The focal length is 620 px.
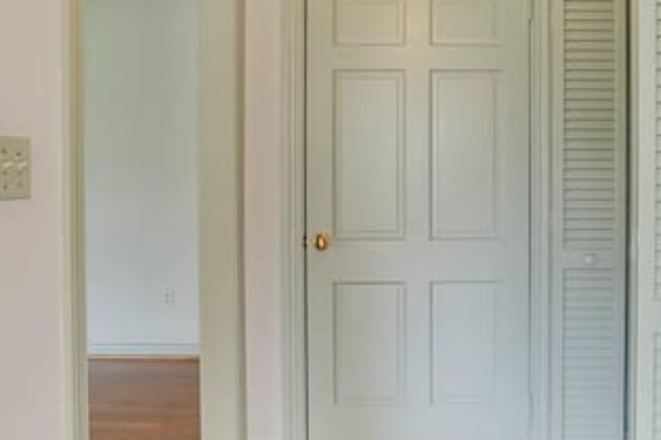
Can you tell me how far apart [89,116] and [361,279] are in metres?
2.54

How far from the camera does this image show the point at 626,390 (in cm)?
243

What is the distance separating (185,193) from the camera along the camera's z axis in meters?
4.36

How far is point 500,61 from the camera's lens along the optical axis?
2.56 m

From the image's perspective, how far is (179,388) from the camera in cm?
384

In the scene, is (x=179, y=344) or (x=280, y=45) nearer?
(x=280, y=45)

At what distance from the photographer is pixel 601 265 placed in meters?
2.42

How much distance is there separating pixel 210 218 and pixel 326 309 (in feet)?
2.01

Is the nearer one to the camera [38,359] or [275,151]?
[38,359]

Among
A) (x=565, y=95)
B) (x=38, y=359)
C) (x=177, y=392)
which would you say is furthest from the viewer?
(x=177, y=392)

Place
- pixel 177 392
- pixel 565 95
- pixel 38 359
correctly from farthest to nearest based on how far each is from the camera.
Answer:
pixel 177 392 → pixel 565 95 → pixel 38 359

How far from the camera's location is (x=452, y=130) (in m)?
2.62

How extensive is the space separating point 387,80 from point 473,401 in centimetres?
145

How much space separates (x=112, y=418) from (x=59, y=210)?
7.52ft

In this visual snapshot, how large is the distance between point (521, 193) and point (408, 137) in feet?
1.80

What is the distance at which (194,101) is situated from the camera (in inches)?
170

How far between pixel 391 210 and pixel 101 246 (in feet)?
8.15

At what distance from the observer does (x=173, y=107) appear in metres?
4.32

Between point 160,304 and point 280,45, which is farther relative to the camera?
point 160,304

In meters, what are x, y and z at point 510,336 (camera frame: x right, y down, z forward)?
(0.80, 0.51, 2.67)

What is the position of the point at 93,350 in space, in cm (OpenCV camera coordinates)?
(-151, 85, 456)

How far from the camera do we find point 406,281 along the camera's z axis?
272cm

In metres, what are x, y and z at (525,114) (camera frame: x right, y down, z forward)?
(0.84, -0.46, 2.56)
